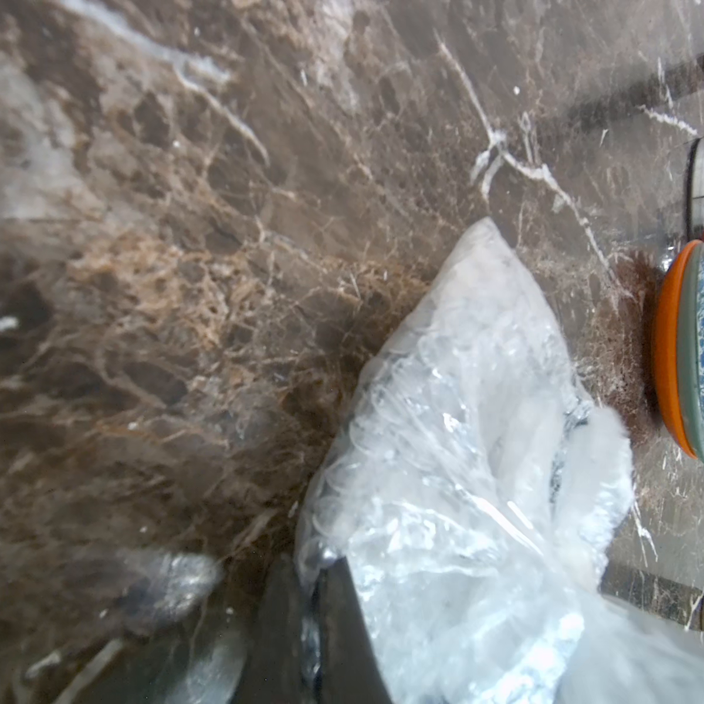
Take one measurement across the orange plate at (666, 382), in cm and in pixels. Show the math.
True size ≈ 11.5 cm
Opposite edges: (673, 437), (677, 258)
Size in the image = √((677 − 673)² + (437 − 258)²) = 179 px
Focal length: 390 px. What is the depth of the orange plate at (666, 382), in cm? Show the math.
Distance = focal length × true size / size in the image = 390 × 11.5 / 179 = 25.1 cm
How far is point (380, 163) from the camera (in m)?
0.12
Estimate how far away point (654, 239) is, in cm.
28.9
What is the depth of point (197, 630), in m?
0.09
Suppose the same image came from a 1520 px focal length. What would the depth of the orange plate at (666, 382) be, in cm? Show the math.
Distance = focal length × true size / size in the image = 1520 × 11.5 / 179 = 97.7 cm
